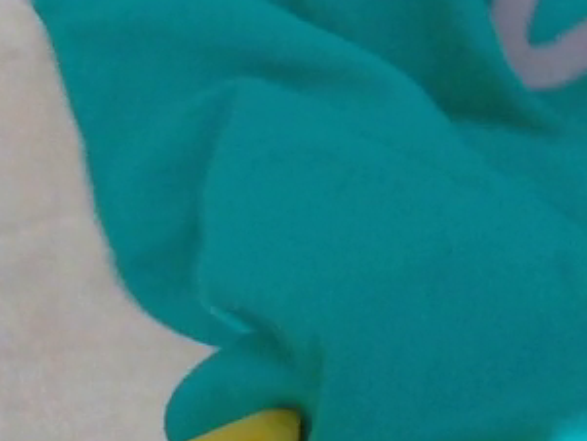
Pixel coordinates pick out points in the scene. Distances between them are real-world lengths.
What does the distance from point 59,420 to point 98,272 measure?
0.04m

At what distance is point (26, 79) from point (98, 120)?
0.03 metres

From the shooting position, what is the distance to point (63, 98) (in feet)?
0.71

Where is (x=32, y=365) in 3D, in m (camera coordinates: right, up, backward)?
(-0.073, -0.040, -0.218)

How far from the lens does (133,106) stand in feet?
0.67

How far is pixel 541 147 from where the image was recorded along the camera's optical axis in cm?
18.9

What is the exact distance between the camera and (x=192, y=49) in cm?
19.8

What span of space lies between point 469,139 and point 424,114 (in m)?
0.02

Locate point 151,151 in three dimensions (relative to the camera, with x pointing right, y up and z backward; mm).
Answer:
(-37, 18, -198)

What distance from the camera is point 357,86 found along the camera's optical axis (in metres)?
0.18

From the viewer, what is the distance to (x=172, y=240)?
20.2 centimetres

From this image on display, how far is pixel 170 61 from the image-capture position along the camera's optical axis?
20.0cm

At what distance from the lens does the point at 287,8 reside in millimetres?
203

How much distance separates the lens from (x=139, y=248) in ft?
0.68

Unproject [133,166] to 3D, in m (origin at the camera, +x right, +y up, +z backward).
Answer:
(-0.042, 0.014, -0.201)

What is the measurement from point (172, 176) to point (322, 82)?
4.6 cm

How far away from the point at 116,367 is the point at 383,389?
0.480ft
